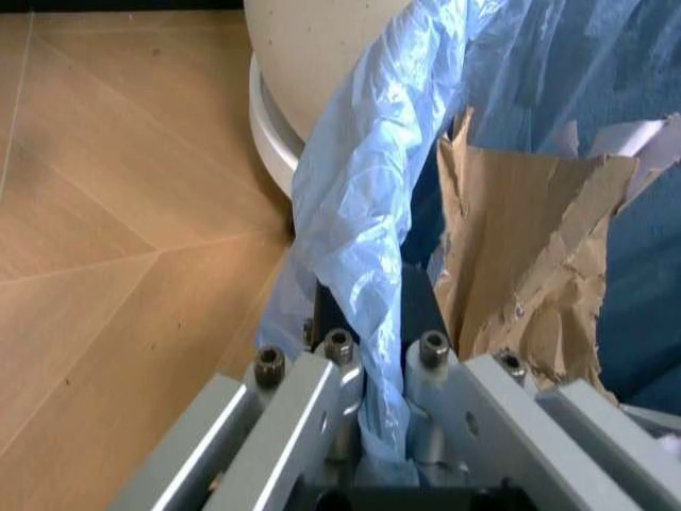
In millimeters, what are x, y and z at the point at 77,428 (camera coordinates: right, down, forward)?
(-275, 136, 360)

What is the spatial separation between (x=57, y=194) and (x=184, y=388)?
0.925ft

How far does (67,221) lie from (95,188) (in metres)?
0.050

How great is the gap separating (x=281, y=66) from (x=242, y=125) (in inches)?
9.73

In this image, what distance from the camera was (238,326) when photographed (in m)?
0.442

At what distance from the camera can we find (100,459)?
353mm

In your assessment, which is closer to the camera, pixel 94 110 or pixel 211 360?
pixel 211 360

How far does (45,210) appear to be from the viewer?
455mm

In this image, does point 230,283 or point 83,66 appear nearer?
point 230,283

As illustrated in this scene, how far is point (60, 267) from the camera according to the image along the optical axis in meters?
0.426

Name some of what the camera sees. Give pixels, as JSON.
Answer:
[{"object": "blue bag", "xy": [356, 214]}]

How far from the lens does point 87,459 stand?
35.1 centimetres

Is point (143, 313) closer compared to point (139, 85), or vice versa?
point (143, 313)

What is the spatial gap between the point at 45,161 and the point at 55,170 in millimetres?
21

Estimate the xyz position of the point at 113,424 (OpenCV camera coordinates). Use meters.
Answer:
(-0.243, 0.136, 0.368)

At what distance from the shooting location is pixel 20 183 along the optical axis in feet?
1.522

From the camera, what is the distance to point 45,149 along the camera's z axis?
0.494 metres

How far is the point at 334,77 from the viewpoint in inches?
12.93
